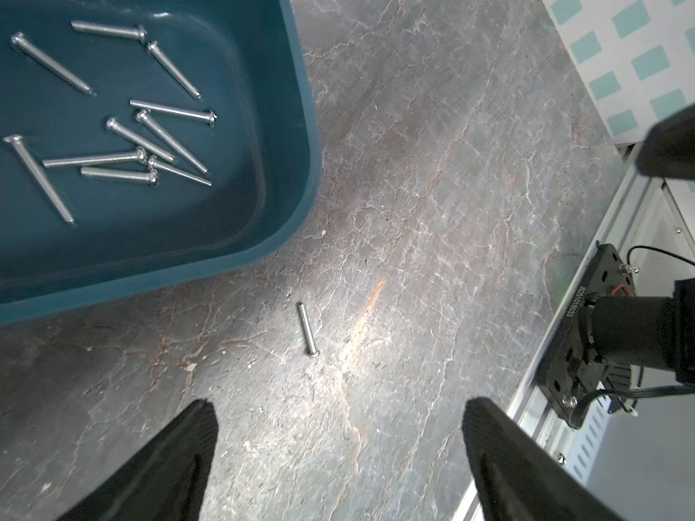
Pixel (537, 88) sits 34.0 centimetres from the camera.
The estimated depth of the storage box at (302, 135) from the camera is 13.4 centimetres.
The camera is separated from pixel (552, 216) by 32.6 centimetres.
From the lens, pixel (204, 406) is about 8.9 centimetres away.
The picture puts the desktop at (434, 226) at a depth of 24.7 centimetres.
From the look of it, pixel (88, 473) is 13.4 centimetres from the camera.
